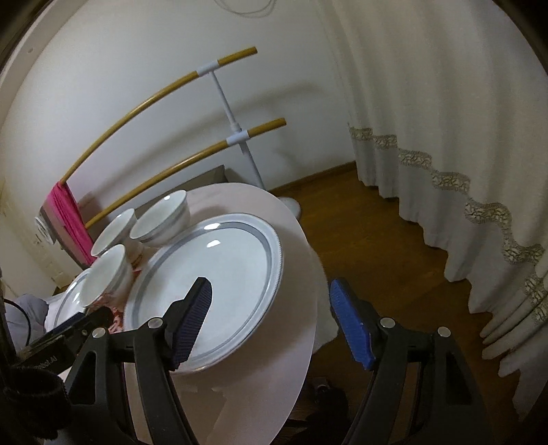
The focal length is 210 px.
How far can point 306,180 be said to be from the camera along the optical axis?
5.152 ft

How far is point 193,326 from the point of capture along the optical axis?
84 millimetres

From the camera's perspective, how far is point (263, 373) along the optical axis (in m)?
0.129

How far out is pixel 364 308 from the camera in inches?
3.17

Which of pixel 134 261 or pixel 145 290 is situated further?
pixel 134 261

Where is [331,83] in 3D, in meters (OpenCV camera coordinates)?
(0.417, -0.970, 1.143)

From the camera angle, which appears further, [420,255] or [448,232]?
[420,255]

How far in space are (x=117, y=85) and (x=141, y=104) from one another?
47.7cm

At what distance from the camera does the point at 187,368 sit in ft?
0.391

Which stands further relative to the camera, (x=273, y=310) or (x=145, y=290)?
(x=145, y=290)

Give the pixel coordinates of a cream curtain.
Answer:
[445,136]

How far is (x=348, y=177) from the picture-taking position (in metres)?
1.443

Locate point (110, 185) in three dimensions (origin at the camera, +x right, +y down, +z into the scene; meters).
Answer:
(-1.321, -0.342, 1.365)

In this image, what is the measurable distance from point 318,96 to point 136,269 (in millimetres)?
1424

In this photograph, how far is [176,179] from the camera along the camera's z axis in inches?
56.92

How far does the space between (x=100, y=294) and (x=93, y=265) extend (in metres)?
0.109

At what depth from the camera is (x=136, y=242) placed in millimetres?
313

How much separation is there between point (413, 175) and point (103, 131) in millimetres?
1982
